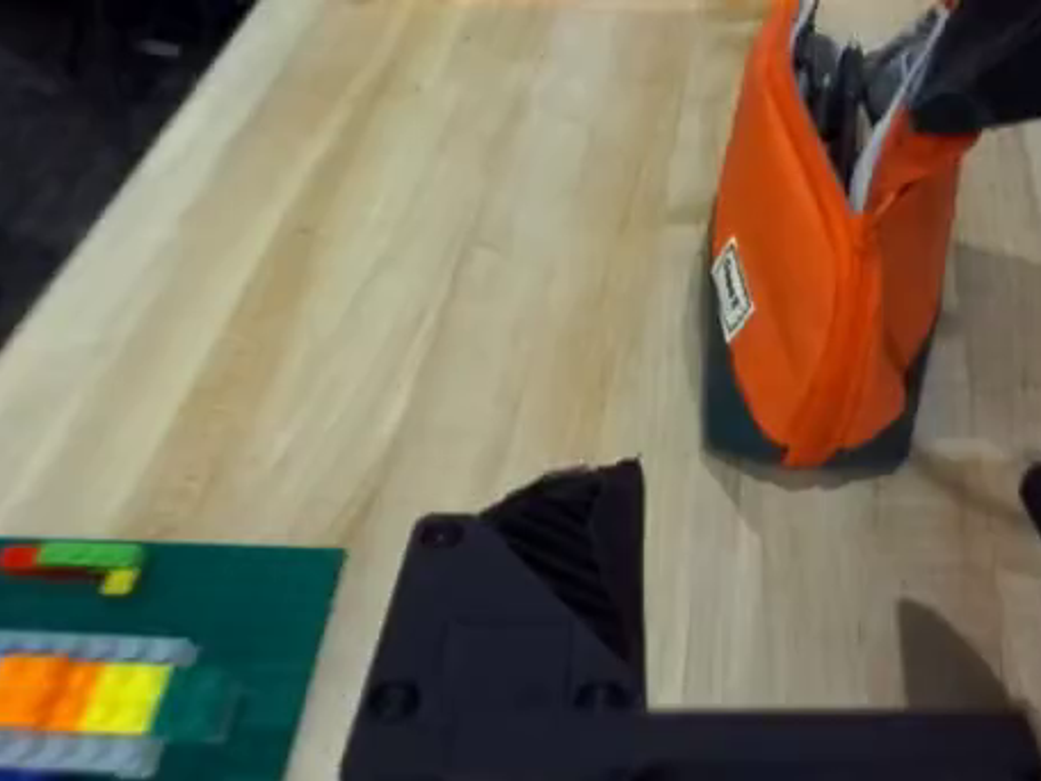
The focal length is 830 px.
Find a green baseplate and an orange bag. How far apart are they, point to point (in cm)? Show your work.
Green baseplate: pixel (238, 597), depth ≈ 28.7 cm
Orange bag: pixel (822, 272), depth ≈ 26.8 cm
Offset across the image ≈ 22.5 cm
Depth offset = 28.7 − 26.8 = 1.9 cm
Distance = √(offset across the image² + depth offset²) = √(22.5² + 1.9²) = 22.6 cm
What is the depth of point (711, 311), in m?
0.341
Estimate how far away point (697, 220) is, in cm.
40.2
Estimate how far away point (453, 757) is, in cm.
12.5
